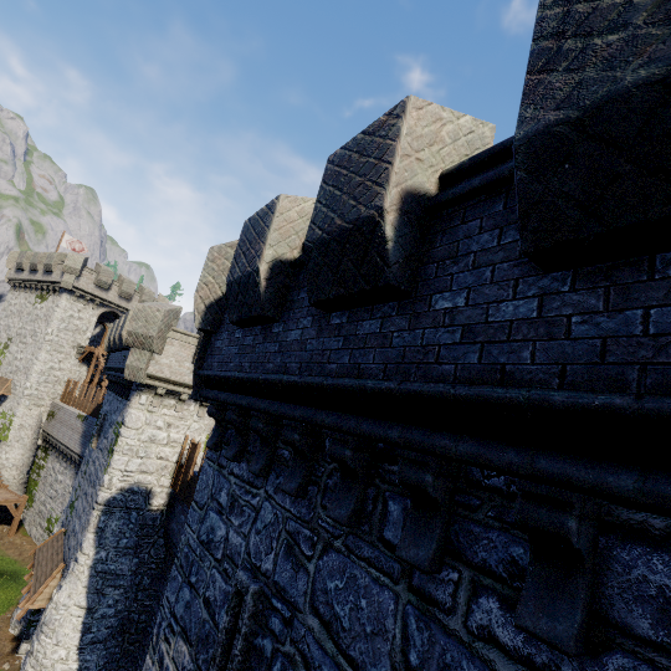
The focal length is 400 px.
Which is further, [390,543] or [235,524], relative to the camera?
[235,524]

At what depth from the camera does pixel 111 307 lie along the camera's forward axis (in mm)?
39319

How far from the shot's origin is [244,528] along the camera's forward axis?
5526 millimetres

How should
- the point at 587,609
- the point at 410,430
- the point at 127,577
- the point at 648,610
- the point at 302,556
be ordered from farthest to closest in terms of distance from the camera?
the point at 127,577 > the point at 302,556 > the point at 410,430 > the point at 587,609 > the point at 648,610

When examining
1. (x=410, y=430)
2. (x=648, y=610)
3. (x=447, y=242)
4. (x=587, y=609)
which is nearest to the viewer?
(x=648, y=610)

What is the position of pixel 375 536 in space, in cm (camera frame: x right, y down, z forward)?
(37, 184, 361)

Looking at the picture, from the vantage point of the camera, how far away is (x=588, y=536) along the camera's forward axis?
224 centimetres

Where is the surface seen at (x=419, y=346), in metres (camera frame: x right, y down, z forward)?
(0.69, 0.09, 3.28)

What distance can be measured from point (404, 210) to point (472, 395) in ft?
5.80

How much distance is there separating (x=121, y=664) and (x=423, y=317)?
65.9 feet

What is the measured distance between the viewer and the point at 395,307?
3685 millimetres

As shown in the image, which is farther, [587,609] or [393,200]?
[393,200]

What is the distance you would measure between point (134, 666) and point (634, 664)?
65.9 feet

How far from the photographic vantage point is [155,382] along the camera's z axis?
16.3m

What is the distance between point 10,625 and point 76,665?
10.4m

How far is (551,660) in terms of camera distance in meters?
2.29

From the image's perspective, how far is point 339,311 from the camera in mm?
4436

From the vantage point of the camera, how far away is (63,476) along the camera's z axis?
29.6 metres

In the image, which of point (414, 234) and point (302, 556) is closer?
point (414, 234)

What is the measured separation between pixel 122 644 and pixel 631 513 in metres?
20.1

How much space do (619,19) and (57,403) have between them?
41.8 metres

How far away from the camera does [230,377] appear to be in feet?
20.8

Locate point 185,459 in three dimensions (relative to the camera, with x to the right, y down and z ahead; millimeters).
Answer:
(-6146, 5070, 15974)
